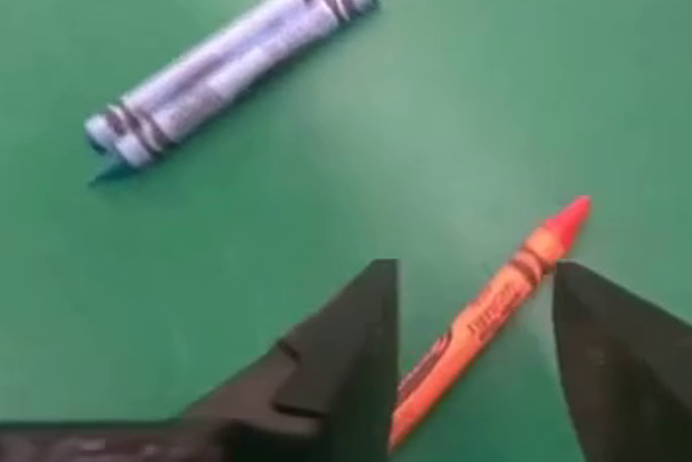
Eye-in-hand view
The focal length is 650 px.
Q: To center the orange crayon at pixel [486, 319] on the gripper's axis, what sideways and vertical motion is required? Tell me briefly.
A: Move the gripper 0.5 centimeters right and 2.7 centimeters down.
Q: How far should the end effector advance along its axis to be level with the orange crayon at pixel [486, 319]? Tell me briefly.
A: The orange crayon at pixel [486, 319]: 3.3 centimeters.
